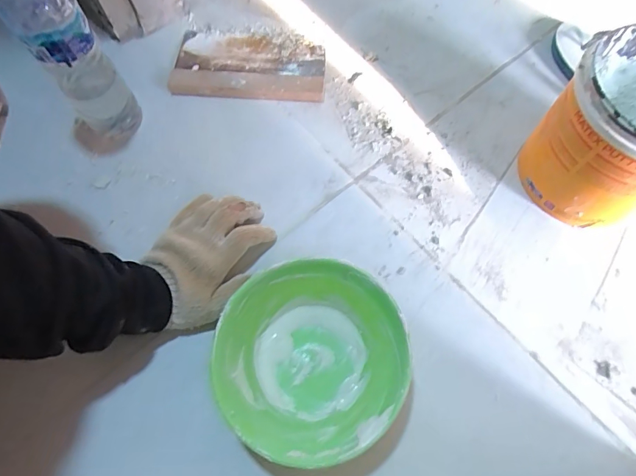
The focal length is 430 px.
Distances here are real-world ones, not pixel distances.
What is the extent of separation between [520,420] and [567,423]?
4.6cm

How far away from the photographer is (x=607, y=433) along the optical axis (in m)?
0.412

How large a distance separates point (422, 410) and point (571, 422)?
0.477 ft

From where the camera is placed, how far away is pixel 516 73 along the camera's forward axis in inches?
22.47

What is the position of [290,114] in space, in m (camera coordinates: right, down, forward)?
(-0.036, -0.165, 0.559)

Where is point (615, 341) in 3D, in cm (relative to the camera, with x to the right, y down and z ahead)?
(31.3, 10.8, 44.1)

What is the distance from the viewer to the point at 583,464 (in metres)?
0.404

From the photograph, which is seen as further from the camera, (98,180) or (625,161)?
(98,180)

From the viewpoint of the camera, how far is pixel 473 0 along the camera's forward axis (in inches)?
24.71

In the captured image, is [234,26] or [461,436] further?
[234,26]

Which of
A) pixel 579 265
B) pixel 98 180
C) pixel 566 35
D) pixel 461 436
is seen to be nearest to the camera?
pixel 461 436

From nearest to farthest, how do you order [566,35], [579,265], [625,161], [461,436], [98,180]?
1. [625,161]
2. [461,436]
3. [579,265]
4. [98,180]
5. [566,35]

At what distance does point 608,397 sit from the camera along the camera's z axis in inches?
16.66

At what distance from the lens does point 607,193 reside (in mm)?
413

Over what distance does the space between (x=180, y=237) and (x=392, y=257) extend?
0.749 ft

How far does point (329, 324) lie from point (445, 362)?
0.123 m

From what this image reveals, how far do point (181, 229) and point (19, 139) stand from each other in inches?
11.74

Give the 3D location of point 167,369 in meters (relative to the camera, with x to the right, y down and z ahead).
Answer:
(-0.148, 0.129, 0.435)

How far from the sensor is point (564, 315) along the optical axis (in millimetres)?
450

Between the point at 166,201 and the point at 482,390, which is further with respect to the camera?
the point at 166,201

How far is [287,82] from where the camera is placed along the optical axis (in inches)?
21.90

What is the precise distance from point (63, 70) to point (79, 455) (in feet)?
1.218

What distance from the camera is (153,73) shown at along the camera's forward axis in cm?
57.6
